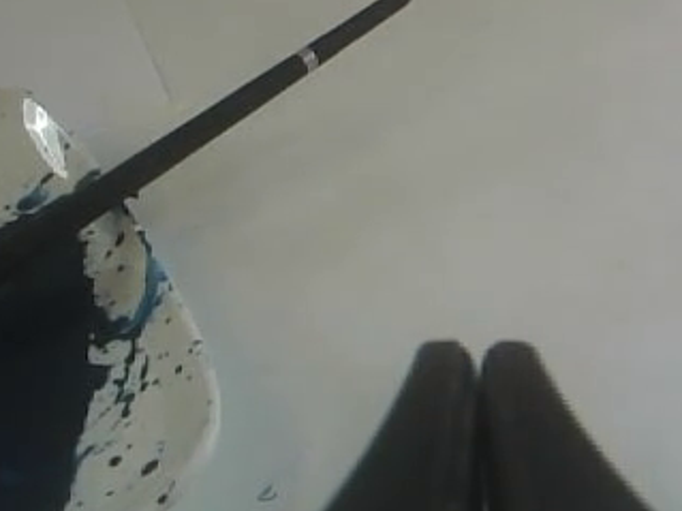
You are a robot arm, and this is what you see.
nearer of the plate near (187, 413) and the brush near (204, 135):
plate
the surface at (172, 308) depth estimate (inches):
13
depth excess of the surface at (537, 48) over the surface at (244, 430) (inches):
6
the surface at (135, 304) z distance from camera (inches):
14
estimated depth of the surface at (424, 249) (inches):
15
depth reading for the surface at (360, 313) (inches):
14
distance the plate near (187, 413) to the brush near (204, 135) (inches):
5
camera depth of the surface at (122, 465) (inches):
12
